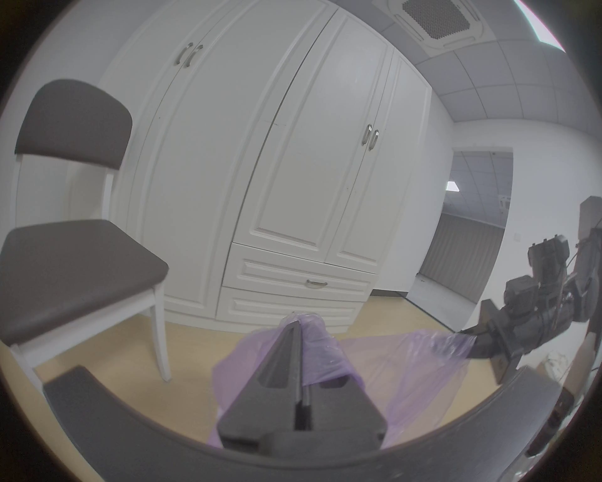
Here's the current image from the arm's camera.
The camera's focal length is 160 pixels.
how much farther is point (426, 314) compared to point (188, 130)
Report lengths in inches. -> About 50.8 inches.
How far back from the lens is point (189, 373), in inches? -> Approximately 15.6 inches.
How far back from the lens is point (340, 168), in inches? -> Roughly 24.1 inches.
Give me the depth of point (414, 138). Report lengths in inches. -> 27.5 inches, roughly.
From the camera, how far is point (169, 147), in inches? -> Roughly 15.2 inches.
